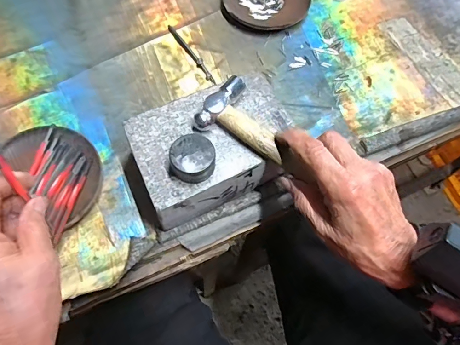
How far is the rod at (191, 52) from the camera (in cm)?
44.1
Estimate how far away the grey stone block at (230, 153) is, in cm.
35.2
